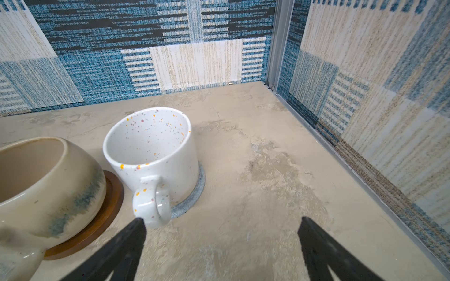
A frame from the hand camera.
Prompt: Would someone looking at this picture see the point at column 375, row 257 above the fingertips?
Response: no

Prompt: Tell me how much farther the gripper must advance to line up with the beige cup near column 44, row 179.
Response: about 0.047m

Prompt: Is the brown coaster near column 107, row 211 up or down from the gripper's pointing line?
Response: down

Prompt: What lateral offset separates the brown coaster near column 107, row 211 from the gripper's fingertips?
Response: left 0.146m

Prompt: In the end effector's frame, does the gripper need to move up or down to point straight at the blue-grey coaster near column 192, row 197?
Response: down

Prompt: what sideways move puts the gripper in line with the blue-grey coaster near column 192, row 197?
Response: left 0.039m

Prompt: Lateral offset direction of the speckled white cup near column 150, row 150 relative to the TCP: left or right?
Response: left

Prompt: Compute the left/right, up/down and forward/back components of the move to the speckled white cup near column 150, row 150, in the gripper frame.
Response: left 0.102m, down 0.032m, forward 0.139m

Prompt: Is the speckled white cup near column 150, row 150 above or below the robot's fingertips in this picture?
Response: above

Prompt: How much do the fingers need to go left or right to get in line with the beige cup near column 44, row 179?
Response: left 0.152m

